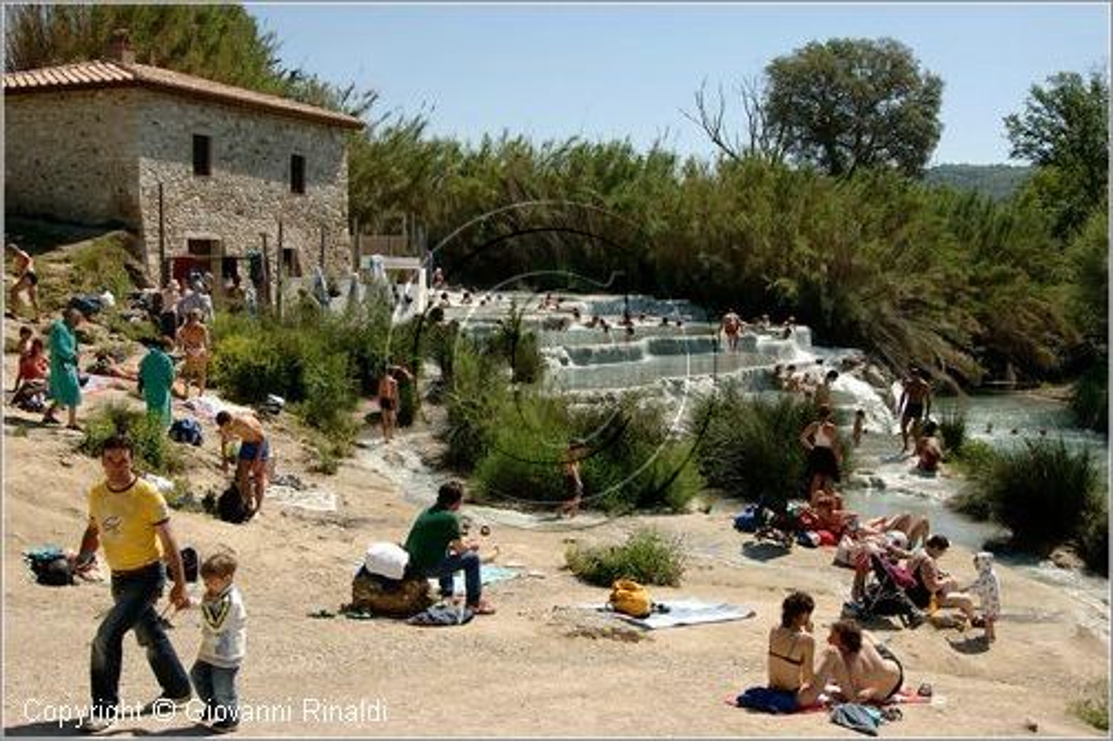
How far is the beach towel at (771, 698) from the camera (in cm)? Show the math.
Opposite edges: (736, 697), (799, 705)
Actual size ≈ 40.3 cm
Size in the image = sqrt((799 - 736)^2 + (705 - 697)^2) = 64 px
Focal length ≈ 1260 px
Depth = focal length * actual size / size in the image = 1260 * 40.3 / 64 = 793.4 cm
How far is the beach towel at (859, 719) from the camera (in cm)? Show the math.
Opposite edges: (830, 711), (881, 723)
Actual size ≈ 32.4 cm
Size in the image = sqrt((881 - 830)^2 + (723 - 711)^2) = 52 px
Depth = focal length * actual size / size in the image = 1260 * 32.4 / 52 = 785.1 cm
